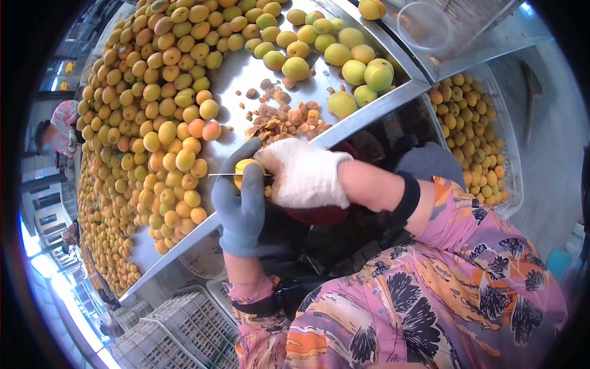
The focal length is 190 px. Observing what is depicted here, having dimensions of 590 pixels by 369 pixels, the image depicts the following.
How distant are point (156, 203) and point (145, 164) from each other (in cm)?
11.9

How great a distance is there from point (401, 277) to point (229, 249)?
0.225 m

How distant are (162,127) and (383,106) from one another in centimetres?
43.1

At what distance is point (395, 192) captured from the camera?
0.178m

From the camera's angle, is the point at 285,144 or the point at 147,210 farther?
the point at 147,210

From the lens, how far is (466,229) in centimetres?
16.2

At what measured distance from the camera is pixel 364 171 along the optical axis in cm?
18.4

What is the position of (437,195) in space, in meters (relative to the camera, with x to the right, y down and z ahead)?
(0.145, 0.005, 0.178)

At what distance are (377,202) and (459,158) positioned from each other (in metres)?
0.458

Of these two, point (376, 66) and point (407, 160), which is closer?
point (376, 66)

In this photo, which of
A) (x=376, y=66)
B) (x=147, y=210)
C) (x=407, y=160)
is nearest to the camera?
(x=376, y=66)

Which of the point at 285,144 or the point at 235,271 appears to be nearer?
the point at 285,144

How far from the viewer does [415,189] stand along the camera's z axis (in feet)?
0.612

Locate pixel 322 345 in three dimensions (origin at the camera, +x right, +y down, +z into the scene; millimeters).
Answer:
(16, 185, 170)

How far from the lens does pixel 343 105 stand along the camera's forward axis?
0.877 ft

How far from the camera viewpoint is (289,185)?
189 mm

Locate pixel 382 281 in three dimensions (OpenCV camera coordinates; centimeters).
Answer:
(9.4, 11.6, 20.9)

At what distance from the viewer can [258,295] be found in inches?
9.69

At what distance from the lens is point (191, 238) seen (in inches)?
13.53

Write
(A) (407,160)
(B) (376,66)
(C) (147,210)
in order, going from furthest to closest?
(C) (147,210)
(A) (407,160)
(B) (376,66)

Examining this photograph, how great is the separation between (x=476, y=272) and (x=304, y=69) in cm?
37.4

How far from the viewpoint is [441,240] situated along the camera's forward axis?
0.180 m

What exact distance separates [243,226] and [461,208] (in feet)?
0.858
